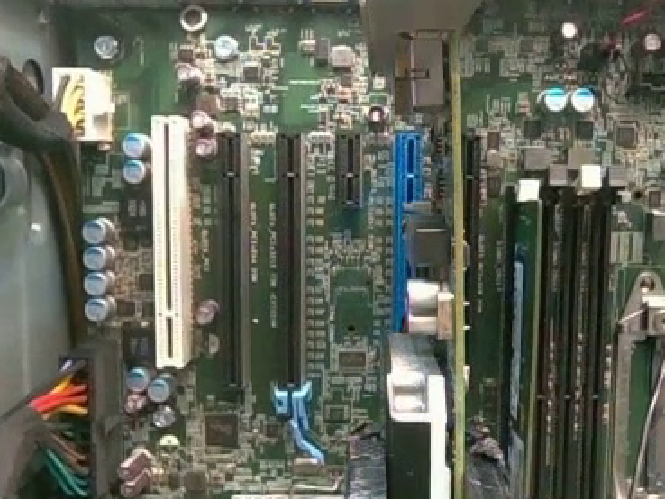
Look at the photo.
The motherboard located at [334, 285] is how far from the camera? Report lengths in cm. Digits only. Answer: 25.7
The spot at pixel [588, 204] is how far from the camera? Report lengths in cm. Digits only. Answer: 24.0
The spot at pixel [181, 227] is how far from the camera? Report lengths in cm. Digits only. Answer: 24.7
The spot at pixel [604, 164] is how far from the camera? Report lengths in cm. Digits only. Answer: 24.6
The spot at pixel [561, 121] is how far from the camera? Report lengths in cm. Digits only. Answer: 24.6
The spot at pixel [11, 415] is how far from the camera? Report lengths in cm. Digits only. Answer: 21.0
